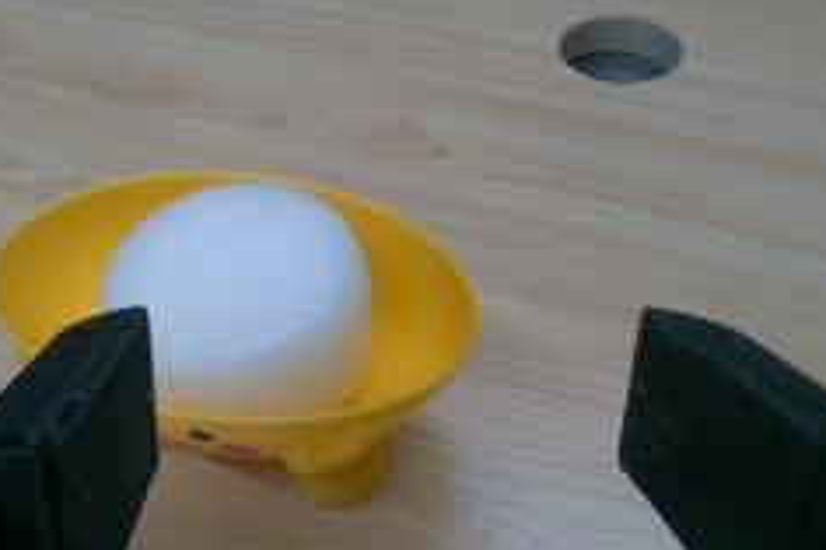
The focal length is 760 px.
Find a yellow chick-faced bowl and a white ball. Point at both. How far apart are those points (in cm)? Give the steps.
Yellow chick-faced bowl: pixel (330, 446), depth ~ 16.8 cm
White ball: pixel (239, 264), depth ~ 17.4 cm
Offset in the image plane ~ 4.6 cm
Depth offset = 17.4 - 16.8 = 0.6 cm
Total distance = sqrt(offset in the image plane**2 + depth offset**2) = sqrt(4.6**2 + 0.6**2) = 4.6 cm
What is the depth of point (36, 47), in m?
0.373
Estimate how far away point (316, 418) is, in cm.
15.8
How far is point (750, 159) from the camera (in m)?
0.274
